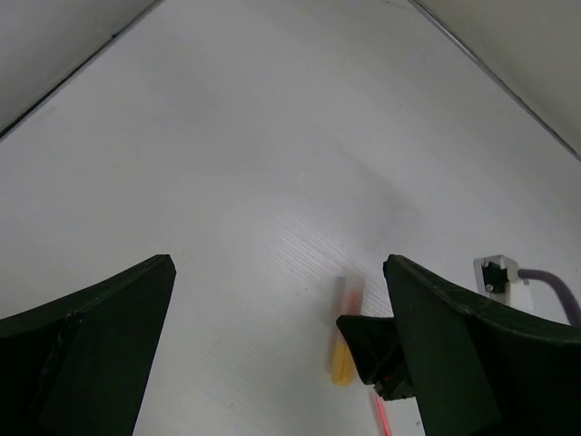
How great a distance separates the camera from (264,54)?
435 millimetres

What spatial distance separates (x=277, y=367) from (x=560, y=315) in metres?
0.422

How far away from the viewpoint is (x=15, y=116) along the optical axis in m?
0.351

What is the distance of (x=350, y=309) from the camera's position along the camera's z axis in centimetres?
40.5

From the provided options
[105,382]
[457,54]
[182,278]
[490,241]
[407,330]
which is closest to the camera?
[105,382]

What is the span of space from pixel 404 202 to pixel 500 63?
1.029ft

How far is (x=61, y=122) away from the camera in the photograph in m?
0.350

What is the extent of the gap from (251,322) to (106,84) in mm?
291

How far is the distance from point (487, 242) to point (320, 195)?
9.83 inches

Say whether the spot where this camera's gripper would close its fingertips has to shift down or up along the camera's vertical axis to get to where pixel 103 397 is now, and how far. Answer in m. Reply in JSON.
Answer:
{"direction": "down", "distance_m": 0.031}

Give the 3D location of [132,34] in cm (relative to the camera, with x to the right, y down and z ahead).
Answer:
(-17.8, -20.9, 38.9)

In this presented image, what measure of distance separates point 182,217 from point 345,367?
23.6 cm

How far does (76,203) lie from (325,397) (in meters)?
0.321

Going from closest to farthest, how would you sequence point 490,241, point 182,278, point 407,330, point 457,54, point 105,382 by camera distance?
point 105,382 → point 407,330 → point 182,278 → point 490,241 → point 457,54

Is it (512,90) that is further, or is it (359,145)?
(512,90)

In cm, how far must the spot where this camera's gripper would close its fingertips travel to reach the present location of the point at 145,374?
6.4

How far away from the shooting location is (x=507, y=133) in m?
0.539

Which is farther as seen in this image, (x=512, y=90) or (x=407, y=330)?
(x=512, y=90)

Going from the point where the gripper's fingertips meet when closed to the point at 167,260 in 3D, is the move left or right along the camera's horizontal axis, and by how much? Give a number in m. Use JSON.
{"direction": "left", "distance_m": 0.045}

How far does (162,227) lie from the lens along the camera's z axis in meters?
0.360

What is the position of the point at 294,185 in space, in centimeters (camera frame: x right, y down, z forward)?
(0.2, -4.3, 41.3)

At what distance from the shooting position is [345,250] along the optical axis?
418 mm

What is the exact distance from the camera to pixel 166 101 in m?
0.386

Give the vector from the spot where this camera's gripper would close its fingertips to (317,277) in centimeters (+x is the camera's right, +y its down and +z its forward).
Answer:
(3.3, 4.5, 25.1)

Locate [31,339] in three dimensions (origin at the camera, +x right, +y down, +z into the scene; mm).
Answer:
(-51, 23, 69)

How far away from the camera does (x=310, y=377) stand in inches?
14.86

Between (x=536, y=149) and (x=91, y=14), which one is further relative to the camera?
(x=536, y=149)
